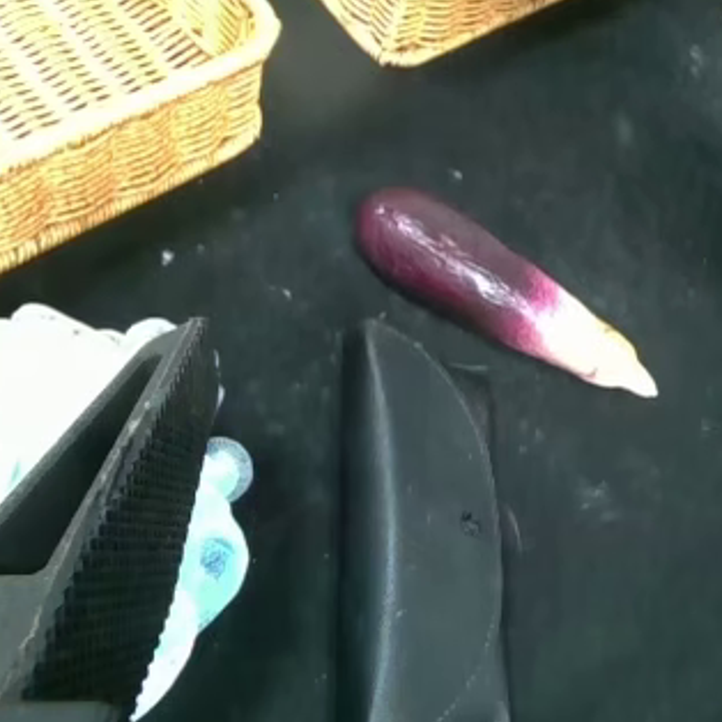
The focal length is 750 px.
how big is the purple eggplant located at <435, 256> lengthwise 16.3 cm
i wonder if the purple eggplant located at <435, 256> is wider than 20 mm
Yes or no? Yes
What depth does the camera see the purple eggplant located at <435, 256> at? 34.6 cm
